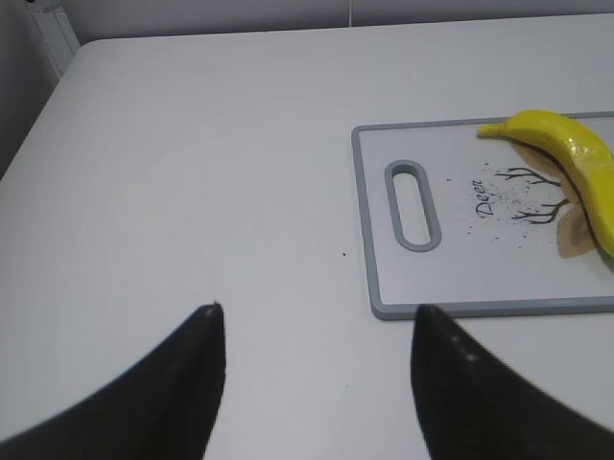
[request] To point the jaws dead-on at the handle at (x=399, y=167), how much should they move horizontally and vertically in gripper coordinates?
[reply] Aligning the claw with the handle at (x=399, y=167) in the gripper's own frame takes 8.4 cm right and 4.5 cm down.
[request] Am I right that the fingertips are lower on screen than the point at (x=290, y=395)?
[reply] No.
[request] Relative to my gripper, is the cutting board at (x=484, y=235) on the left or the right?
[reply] Right!
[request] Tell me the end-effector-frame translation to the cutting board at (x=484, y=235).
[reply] Go 14.6 cm right, 8.5 cm down and 27.3 cm forward.
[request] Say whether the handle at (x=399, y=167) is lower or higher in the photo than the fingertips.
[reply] The handle at (x=399, y=167) is higher in the photo.
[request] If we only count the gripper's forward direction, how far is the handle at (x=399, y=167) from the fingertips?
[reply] About 35.0 cm.
